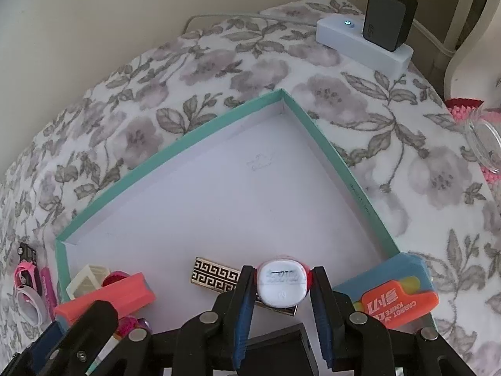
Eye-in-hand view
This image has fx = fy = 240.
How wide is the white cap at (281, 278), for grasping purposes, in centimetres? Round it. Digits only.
2

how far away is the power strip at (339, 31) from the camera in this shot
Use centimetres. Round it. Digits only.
21

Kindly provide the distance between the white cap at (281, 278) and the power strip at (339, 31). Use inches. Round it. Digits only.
11

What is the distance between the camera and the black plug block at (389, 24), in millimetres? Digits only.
163

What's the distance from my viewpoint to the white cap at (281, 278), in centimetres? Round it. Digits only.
9

